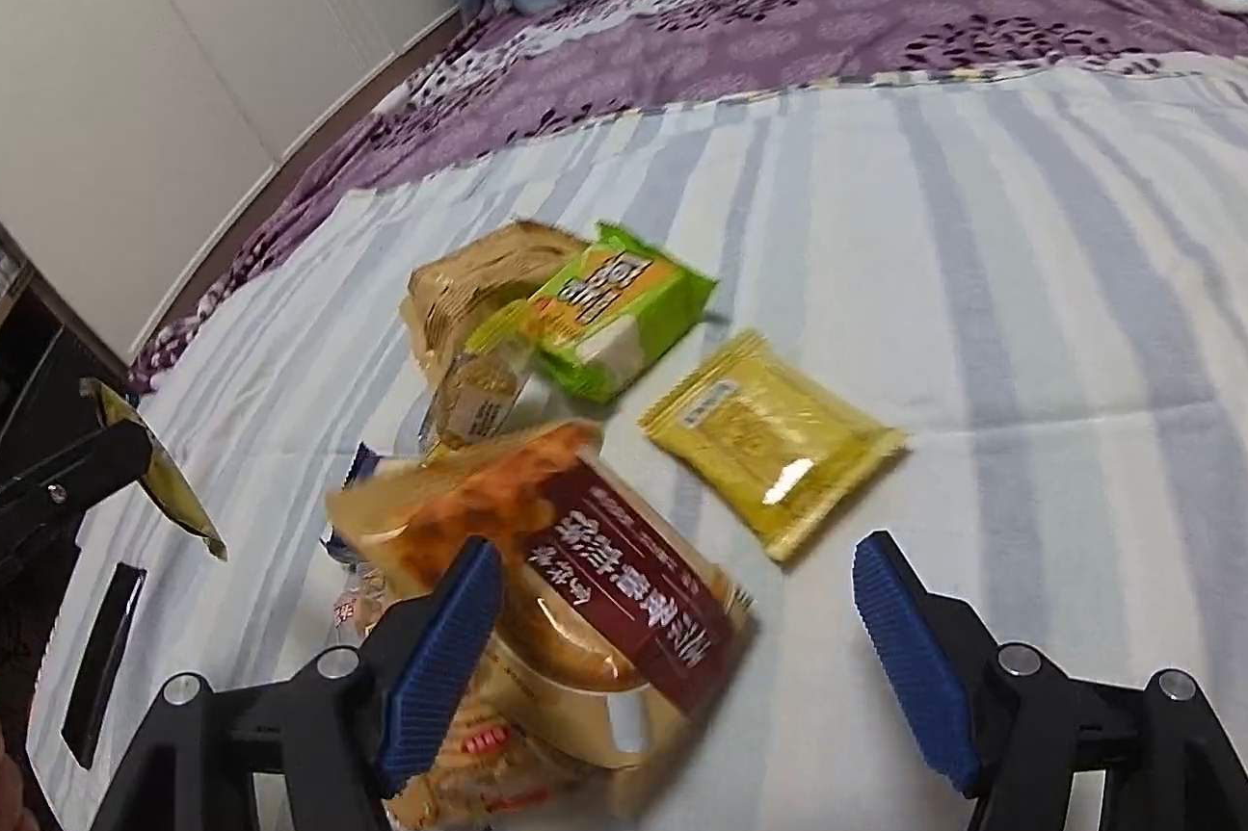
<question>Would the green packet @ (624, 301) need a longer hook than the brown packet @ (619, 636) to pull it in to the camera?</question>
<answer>Yes</answer>
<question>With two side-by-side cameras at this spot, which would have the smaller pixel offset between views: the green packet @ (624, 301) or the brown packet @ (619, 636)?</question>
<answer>The green packet</answer>
